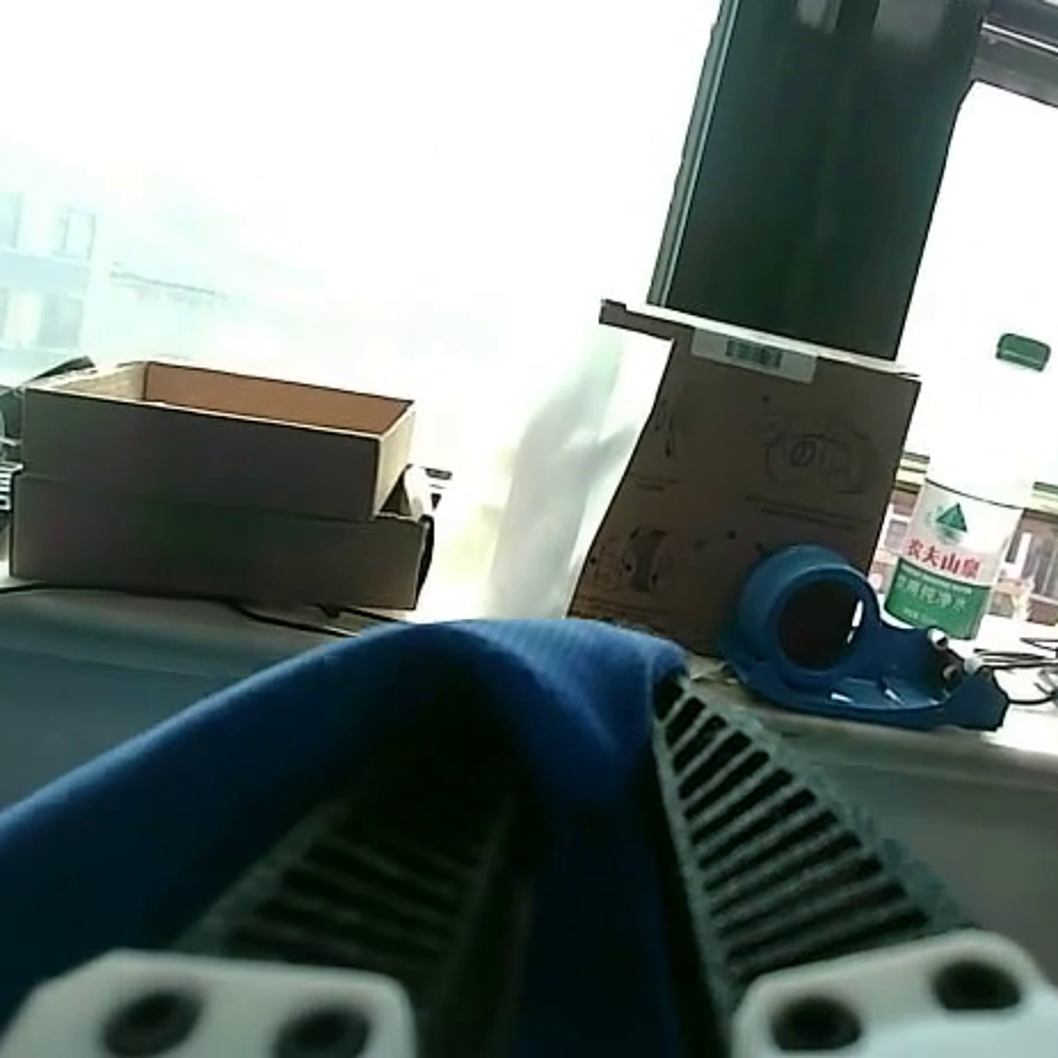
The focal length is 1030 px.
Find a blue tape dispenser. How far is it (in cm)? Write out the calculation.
Pixel: (874, 670)
Edges: (745, 583), (929, 728)
Span in pixels = √((929 - 745)² + (728 - 583)²) = 234 px
Actual span ≈ 11.9 cm
Depth = focal length × actual span / span in pixels = 1030 × 11.9 / 234 = 52.4 cm
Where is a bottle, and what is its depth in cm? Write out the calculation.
Pixel: (976, 487)
Edges: (929, 472), (1028, 497)
Span in pixels = √((1028 - 929)² + (497 - 472)²) = 102 px
Actual span ≈ 5.8 cm
Depth = focal length × actual span / span in pixels = 1030 × 5.8 / 102 = 58.6 cm
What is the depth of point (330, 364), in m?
1.057
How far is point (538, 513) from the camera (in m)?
0.533
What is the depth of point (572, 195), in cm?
104.9
